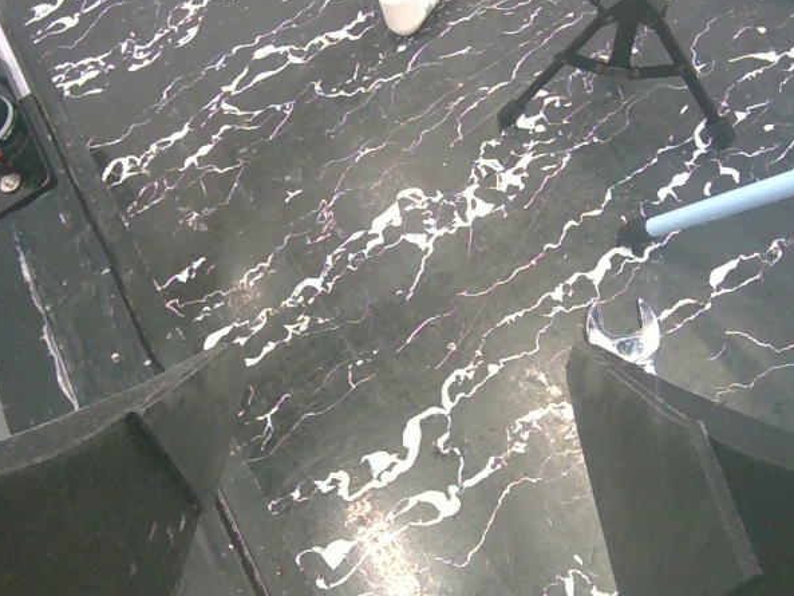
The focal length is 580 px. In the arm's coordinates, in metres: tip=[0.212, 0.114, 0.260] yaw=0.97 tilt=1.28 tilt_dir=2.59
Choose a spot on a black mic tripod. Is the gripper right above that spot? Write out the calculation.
Black mic tripod: pixel (633, 7)
Where the gripper would land: (469, 459)
Offset right in the picture ≈ 0.126 m
Offset up in the picture ≈ 0.267 m
Picture right, in the arm's axes = (cos(yaw), sin(yaw)) = (cos(0.97), sin(0.97)) = (0.565, 0.825)
Picture up, in the arm's axes = (-sin(yaw), cos(yaw)) = (-0.825, 0.565)
Move = offset right × picture right + offset up × picture up = 0.126 × (0.565, 0.825) + 0.267 × (-0.825, 0.565) = (-0.149, 0.255) m
Goal = tip + move = (0.212, 0.114) + (-0.149, 0.255) = (0.063, 0.369) m
Distance to move = √((-0.149)² + 0.255²) = 0.295 m
Lined up (within 0.02 m)? 0.295 ≥ 0.02, so no
